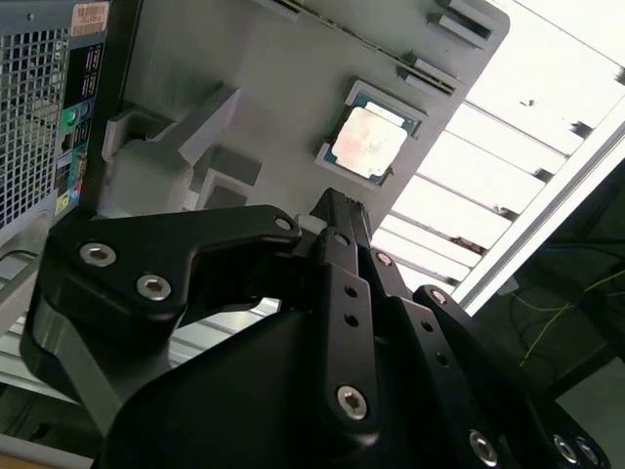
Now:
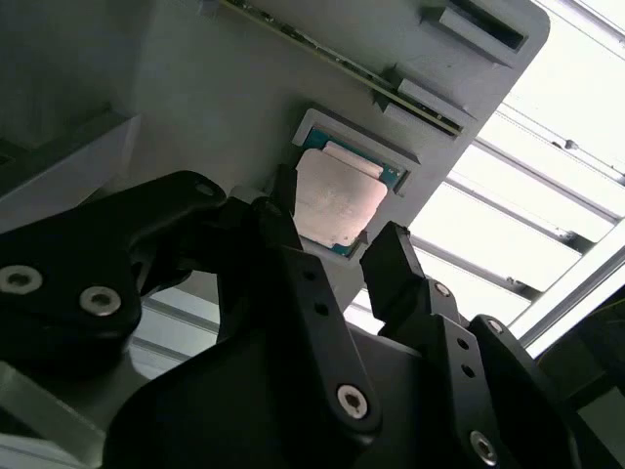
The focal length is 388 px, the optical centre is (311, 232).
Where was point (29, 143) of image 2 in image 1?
[165, 109]
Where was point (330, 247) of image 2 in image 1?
[368, 177]
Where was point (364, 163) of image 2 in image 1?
[392, 116]
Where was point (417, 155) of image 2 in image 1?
[426, 110]
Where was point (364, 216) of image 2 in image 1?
[392, 154]
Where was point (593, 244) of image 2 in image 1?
[552, 175]
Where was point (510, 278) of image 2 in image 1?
[496, 207]
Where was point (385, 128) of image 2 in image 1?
[405, 91]
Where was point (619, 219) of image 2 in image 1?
[569, 155]
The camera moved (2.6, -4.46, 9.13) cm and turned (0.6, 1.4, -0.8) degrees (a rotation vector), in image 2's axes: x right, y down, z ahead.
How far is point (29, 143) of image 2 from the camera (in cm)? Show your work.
In image 1: (165, 109)
Lens distortion: small
Without the rotation = (165, 109) rotated by (-0.6, -1.4, 0.8) degrees = (156, 110)
Shift in x = 156 − 29 = 127 px
Pixels from centre = 156 − 311 = -155 px
Depth = (focal length × move right − pixels from centre × move ahead) / shift = (388 × 2.6 − (-155) × 9.13) / 127 = (1008.8 − (-1415.15)) / 127 = 2423.95 / 127 = 19.1 cm
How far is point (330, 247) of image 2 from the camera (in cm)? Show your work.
In image 1: (368, 177)
Lens distortion: small
Without the rotation = (368, 177) rotated by (-0.6, -1.4, 0.8) degrees = (359, 182)
Shift in y = 182 − 247 = -65 px
Pixels from centre = 182 − 232 = -50 px
Depth = (focal length × move down − pixels from centre × move ahead) / shift = (388 × (-4.46) − (-50) × 9.13) / (-65) = (-1730.48 − (-456.5)) / (-65) = -1273.98 / (-65) = 19.6 cm
